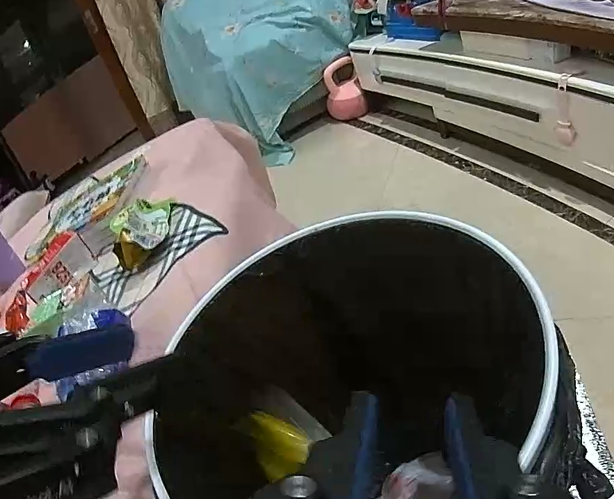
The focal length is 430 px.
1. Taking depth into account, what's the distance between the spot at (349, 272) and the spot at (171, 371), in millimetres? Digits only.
142
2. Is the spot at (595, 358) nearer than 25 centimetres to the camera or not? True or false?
False
